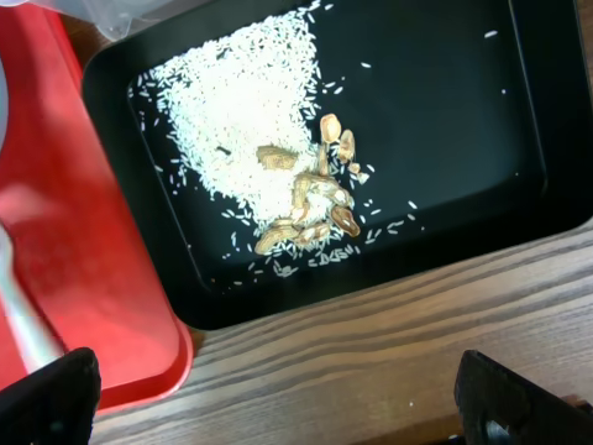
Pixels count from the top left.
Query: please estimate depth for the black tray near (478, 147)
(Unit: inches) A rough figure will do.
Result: 10
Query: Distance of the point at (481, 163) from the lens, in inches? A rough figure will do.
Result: 10
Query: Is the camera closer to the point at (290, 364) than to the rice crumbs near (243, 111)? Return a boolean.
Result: False
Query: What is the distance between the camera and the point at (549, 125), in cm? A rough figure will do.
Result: 25
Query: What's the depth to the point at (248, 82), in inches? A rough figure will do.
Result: 10
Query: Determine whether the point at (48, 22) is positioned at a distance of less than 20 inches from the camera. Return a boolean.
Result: True
